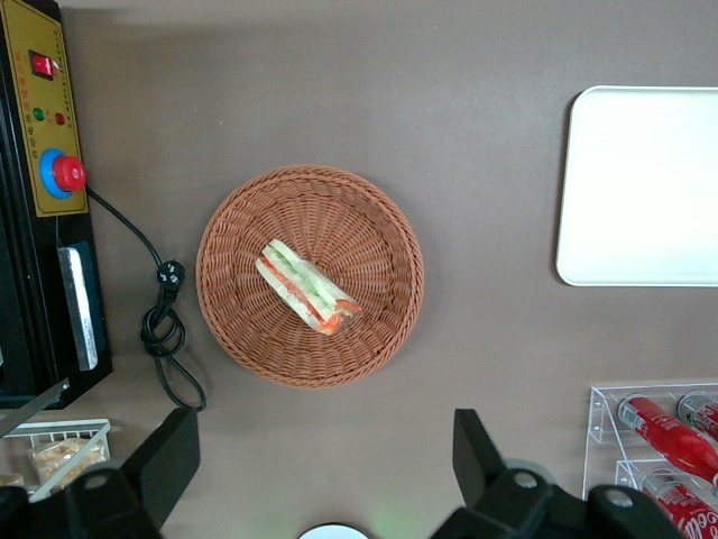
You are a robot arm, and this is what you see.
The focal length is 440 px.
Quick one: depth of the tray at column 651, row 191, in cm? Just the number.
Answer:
59.3
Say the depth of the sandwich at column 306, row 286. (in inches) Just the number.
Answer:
20.5
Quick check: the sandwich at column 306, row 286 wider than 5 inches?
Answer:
No
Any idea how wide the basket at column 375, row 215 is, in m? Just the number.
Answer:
0.292
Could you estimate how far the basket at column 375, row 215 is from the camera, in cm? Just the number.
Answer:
56.9
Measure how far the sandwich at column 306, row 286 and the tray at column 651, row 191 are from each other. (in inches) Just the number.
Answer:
19.1
